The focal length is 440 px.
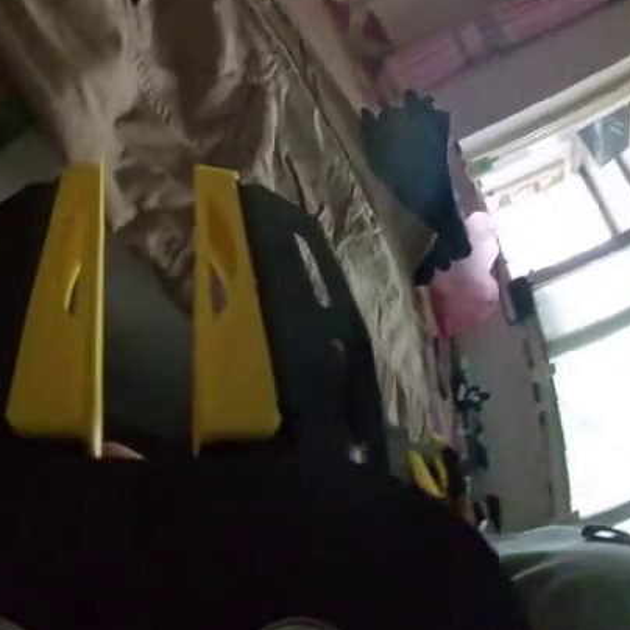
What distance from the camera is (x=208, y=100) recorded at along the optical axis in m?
0.302

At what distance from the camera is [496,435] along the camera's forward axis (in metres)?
1.693

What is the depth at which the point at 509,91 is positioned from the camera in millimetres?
2035

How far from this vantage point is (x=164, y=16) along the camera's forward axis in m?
0.274

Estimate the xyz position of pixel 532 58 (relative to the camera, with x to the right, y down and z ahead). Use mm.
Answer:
(1259, -1192, 2016)

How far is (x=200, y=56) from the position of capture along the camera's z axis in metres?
0.292

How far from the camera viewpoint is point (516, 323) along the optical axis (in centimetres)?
181.6

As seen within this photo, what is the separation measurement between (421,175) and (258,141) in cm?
76.3

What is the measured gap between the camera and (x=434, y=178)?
1.024m

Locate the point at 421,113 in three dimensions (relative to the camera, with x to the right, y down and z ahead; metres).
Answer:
(0.285, -0.461, 1.014)

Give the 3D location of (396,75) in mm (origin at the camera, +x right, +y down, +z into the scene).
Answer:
(509, -1210, 2156)

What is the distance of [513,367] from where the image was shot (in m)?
1.765

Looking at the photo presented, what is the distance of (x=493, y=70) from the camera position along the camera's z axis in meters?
2.087
